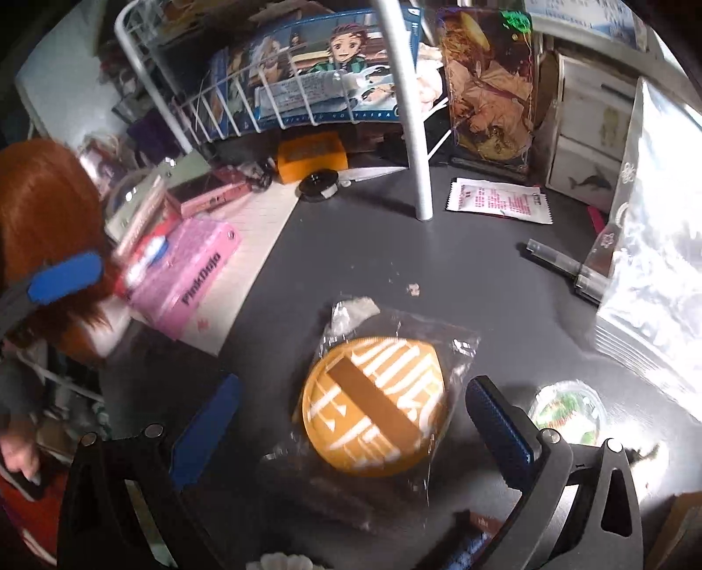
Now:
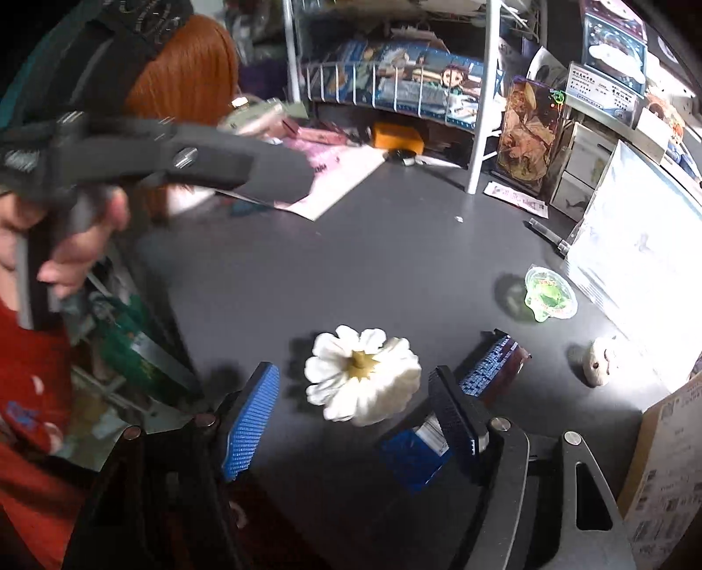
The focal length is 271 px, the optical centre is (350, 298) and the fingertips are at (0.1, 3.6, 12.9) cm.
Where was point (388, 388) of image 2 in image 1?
out of view
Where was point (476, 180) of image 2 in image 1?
[428, 195]
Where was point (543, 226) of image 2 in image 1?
[549, 247]
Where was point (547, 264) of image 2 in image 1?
[562, 331]
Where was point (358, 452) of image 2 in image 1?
out of view
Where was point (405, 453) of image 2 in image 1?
out of view
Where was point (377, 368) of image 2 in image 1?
out of view
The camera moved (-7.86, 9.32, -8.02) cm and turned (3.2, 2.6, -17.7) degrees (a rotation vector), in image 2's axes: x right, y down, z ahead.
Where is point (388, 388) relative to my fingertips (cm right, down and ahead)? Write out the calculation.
Same point in image 1: out of view, so can't triangulate
Depth by eye ≈ 12.5 cm
Right of the camera ≈ 1.8 cm
Down from the camera ≈ 4.3 cm
Offset = (right, down, depth) − fingertips = (1.8, 4.3, 12.5) − (0.1, 3.6, 12.9) = (1.7, 0.7, -0.4) cm
If I closed now, would that point be between the fingertips? yes
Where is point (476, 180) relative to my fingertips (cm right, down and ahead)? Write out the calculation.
Same point in image 1: (428, 195)
Lens distortion: too large to triangulate
Depth by eye ≈ 26.3 cm
Right of the camera ≈ 14.3 cm
Down from the camera ≈ -13.5 cm
Offset = (right, down, depth) − fingertips = (14.3, -13.5, 26.3) − (0.1, 3.6, 12.9) = (14.2, -17.1, 13.4) cm
If I closed now, would that point be between the fingertips? no
